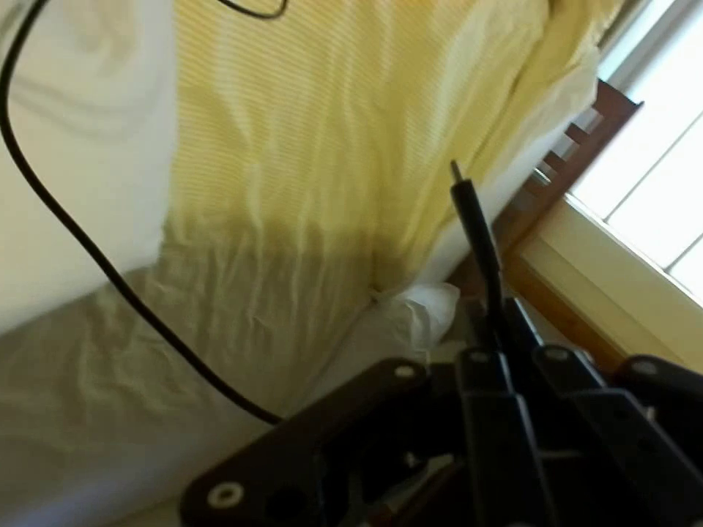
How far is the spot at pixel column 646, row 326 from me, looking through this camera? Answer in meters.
About 1.611 meters
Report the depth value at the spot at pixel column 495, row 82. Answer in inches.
About 40.8 inches
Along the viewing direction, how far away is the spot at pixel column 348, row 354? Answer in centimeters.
About 152.4 centimeters
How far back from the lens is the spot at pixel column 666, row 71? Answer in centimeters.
About 151.0 centimeters
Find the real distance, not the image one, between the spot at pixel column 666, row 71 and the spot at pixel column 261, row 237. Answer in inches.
About 52.3 inches
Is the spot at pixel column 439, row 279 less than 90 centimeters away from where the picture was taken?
No
